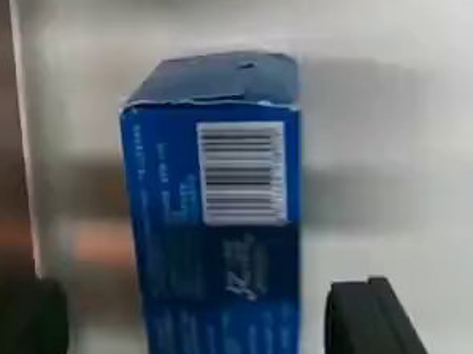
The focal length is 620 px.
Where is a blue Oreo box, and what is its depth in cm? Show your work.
Pixel: (219, 269)
Edges: (135, 264), (298, 262)
Size in pixels = √((298 − 135)² + (264 − 262)²) = 163 px
Real size ≈ 5.2 cm
Distance = focal length × real size ÷ size in pixels = 620 × 5.2 ÷ 163 = 19.8 cm
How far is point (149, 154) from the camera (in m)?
0.18
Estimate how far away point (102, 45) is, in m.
0.24
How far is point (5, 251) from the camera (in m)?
0.28
